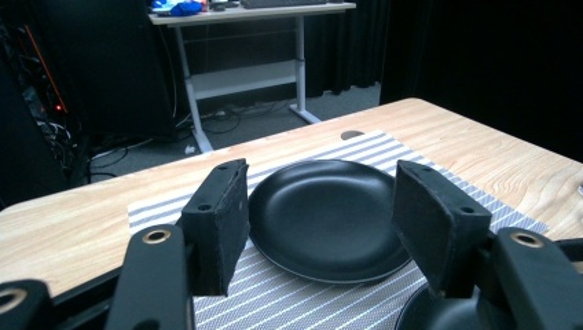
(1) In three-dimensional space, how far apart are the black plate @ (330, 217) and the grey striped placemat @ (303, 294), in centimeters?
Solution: 11 centimeters
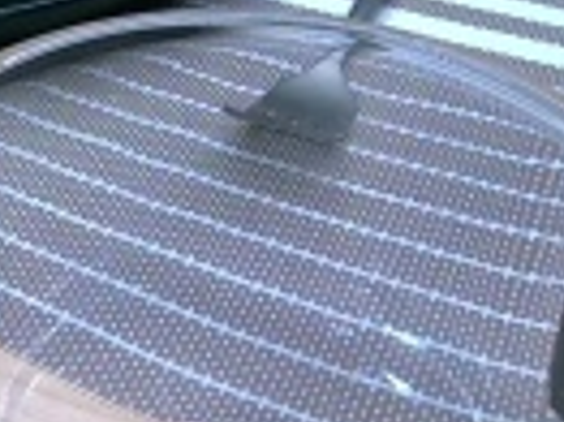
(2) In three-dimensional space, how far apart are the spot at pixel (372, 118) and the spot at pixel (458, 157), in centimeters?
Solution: 1 centimeter
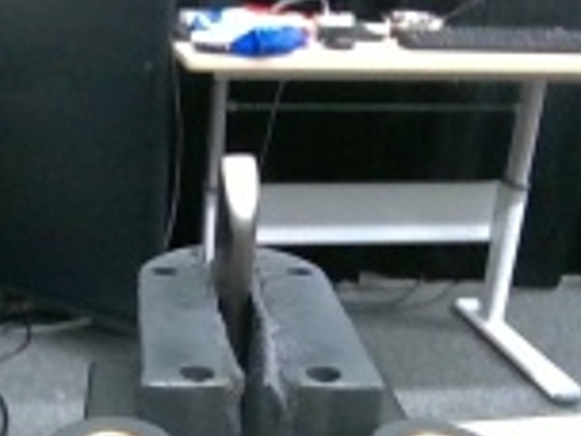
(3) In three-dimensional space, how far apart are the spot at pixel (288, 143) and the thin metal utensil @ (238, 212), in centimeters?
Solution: 200 centimeters
